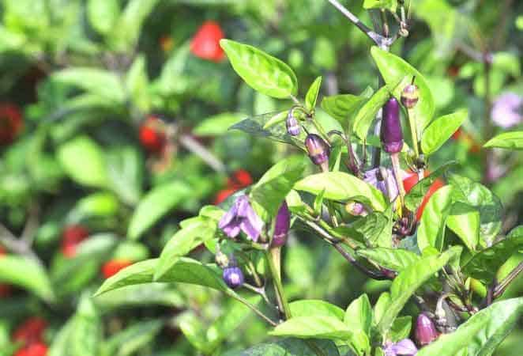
### What is the depth value of the green leaf located at <171, 276>? Use a full sentence.
The green leaf located at <171, 276> is at a depth of 54.3 cm.

### What's the camera depth reading for the point at <518, 241>? Use a full sentence.
From the lens, the point at <518, 241> is about 52.6 cm away.

### From the camera, how far is the dark purple pepper located at <391, 127>? Use a full sentence.
The estimated depth of the dark purple pepper located at <391, 127> from the camera is 53.7 cm.

### Work out how far the point at <377, 181> is from the camera's viewpoint. Use a full sentence.
Looking through the camera, the point at <377, 181> is about 55.4 cm away.

### The point at <314, 217> — depth? Use a full sentence.
From the lens, the point at <314, 217> is about 54.0 cm away.

